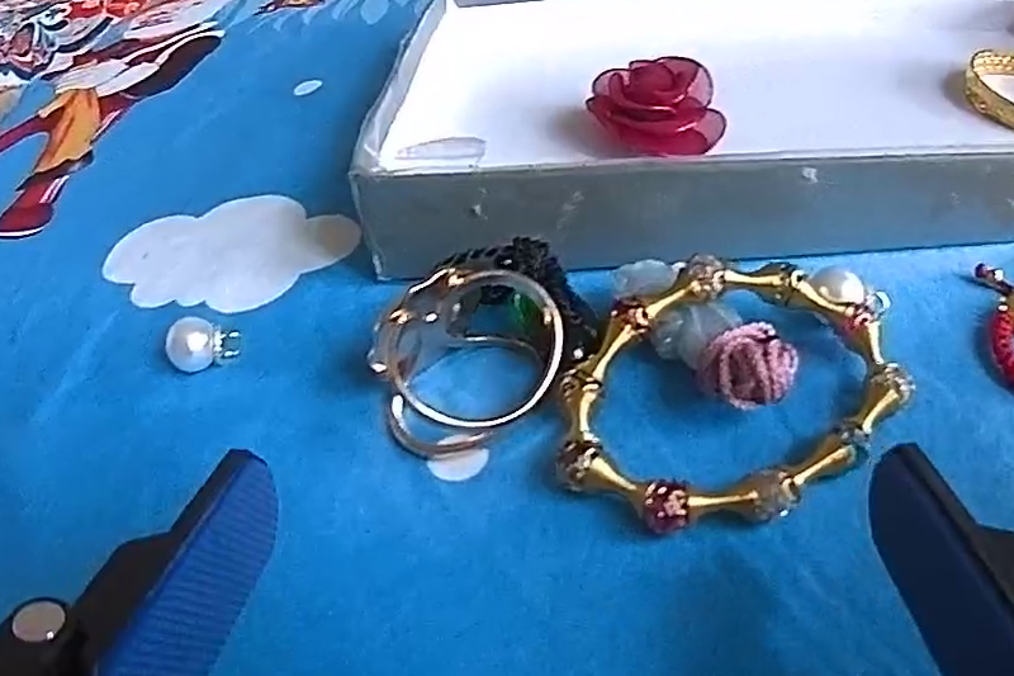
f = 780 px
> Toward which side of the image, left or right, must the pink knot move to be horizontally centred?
Left
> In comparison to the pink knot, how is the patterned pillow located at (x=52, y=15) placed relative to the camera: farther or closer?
Farther
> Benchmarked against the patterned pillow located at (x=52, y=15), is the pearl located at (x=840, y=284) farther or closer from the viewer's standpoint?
Closer
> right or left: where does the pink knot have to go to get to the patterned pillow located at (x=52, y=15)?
Left
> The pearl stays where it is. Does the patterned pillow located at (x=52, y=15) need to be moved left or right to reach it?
Right
